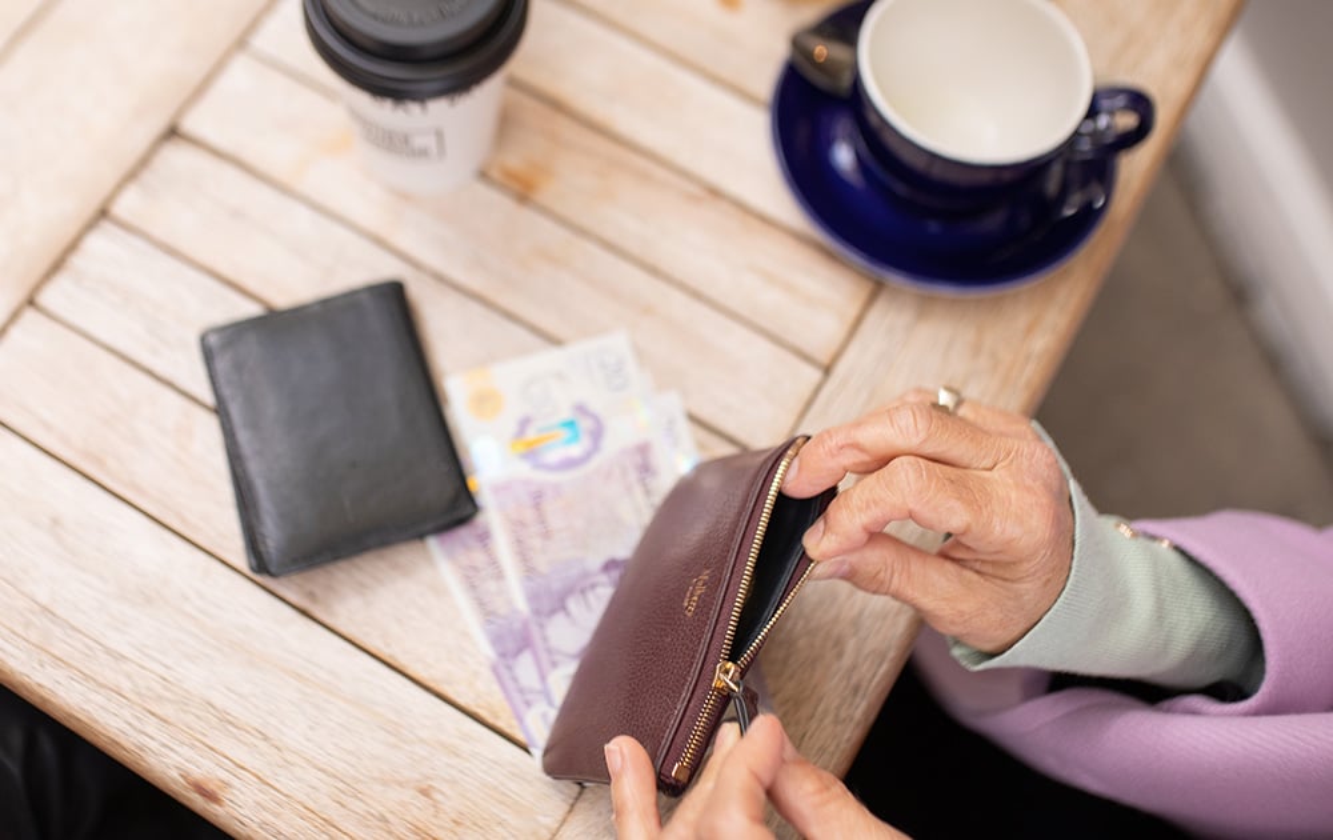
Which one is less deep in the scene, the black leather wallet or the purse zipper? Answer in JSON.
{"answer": "purse zipper"}
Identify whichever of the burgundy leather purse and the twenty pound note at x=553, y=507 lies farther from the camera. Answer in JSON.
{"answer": "twenty pound note"}
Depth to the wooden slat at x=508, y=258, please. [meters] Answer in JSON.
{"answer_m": 0.629}
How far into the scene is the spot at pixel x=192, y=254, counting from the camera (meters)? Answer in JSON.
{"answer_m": 0.613}
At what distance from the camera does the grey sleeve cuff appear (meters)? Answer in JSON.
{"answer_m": 0.560}
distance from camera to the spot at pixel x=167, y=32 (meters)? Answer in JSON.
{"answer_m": 0.641}
